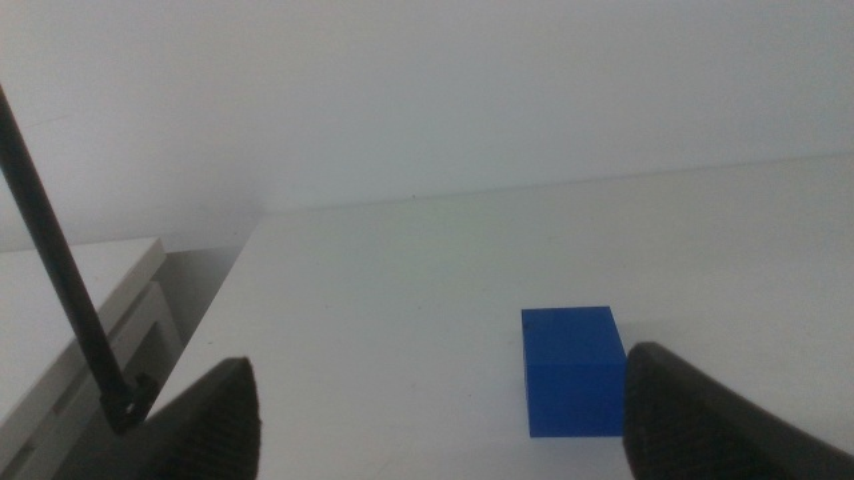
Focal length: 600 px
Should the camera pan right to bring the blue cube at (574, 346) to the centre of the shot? Yes
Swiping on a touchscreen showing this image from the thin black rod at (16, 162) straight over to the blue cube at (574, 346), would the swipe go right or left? Right
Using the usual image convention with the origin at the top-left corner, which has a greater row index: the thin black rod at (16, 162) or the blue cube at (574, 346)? The blue cube
